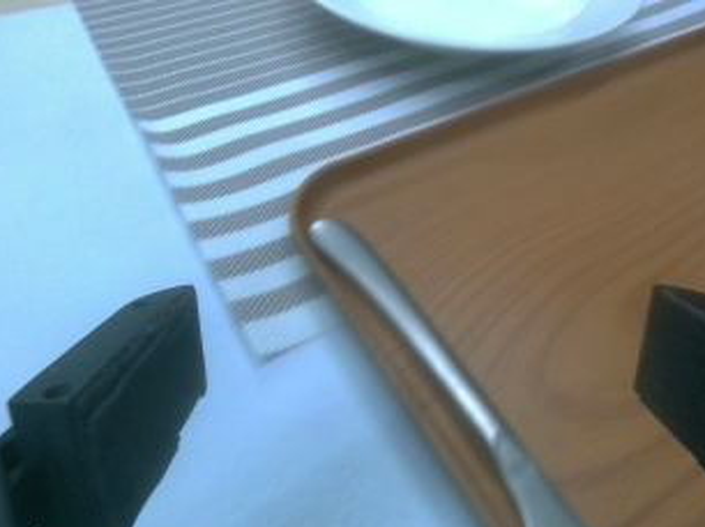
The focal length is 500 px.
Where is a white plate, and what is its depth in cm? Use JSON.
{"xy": [478, 26], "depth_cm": 30.4}
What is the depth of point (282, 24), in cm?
30.9
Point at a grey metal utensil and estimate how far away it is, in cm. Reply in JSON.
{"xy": [337, 240], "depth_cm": 19.9}
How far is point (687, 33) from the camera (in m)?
0.294
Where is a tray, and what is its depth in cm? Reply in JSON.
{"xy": [662, 171], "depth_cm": 23.5}
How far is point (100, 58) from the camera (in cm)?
28.1
